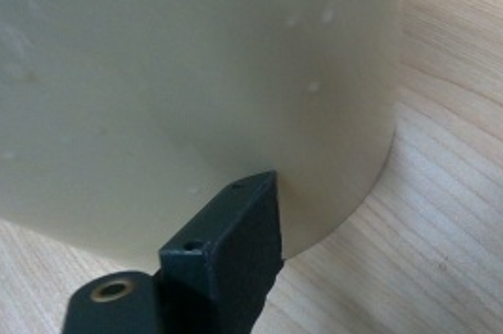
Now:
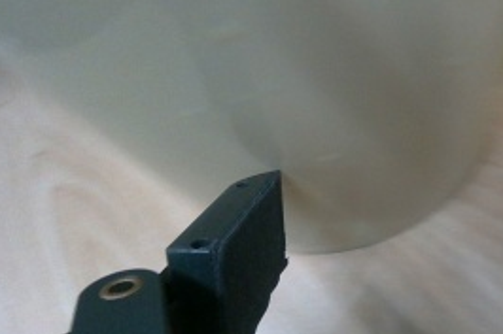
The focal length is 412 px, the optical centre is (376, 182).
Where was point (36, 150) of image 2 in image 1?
out of view
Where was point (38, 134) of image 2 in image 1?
out of view
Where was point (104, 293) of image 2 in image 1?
on the gripper
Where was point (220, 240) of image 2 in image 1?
on the gripper
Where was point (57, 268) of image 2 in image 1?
out of view
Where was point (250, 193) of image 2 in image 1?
on the gripper
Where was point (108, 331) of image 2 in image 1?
on the gripper
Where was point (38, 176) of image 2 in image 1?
out of view
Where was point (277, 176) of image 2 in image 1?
on the gripper
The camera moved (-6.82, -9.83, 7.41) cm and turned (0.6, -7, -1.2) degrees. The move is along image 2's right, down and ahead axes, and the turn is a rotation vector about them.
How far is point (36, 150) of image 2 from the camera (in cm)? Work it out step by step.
In image 1: out of view, so can't triangulate
Depth by eye ≈ 19.5 cm
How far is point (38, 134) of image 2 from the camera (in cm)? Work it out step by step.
In image 1: out of view, so can't triangulate
Depth by eye ≈ 20.0 cm
